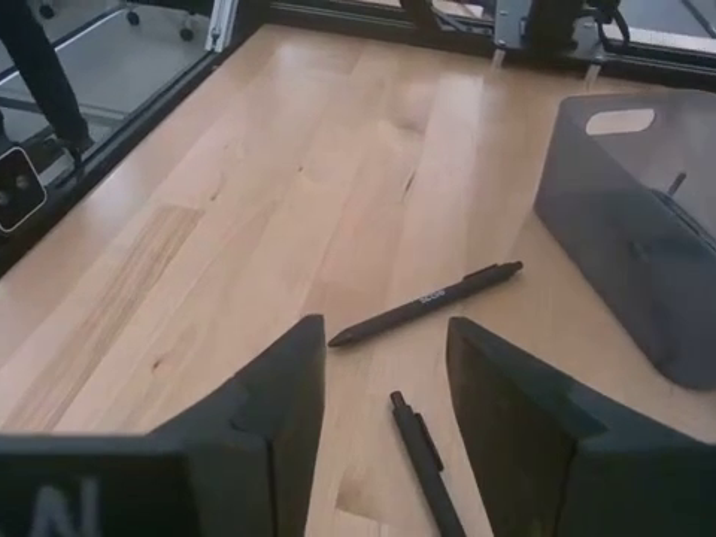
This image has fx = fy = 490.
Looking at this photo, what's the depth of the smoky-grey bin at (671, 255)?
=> Roughly 25.9 centimeters from the viewpoint.
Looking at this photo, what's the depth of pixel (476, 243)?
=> Roughly 34.7 centimeters from the viewpoint.
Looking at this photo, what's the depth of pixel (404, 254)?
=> Roughly 33.3 centimeters from the viewpoint.
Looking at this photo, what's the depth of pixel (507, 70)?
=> Roughly 56.2 centimeters from the viewpoint.
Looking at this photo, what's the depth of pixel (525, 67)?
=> Roughly 57.2 centimeters from the viewpoint.
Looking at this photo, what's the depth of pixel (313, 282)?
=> Roughly 30.8 centimeters from the viewpoint.
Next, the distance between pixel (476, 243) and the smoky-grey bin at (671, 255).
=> Around 12.0 centimeters, point to point.
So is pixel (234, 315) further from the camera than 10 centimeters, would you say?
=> Yep.
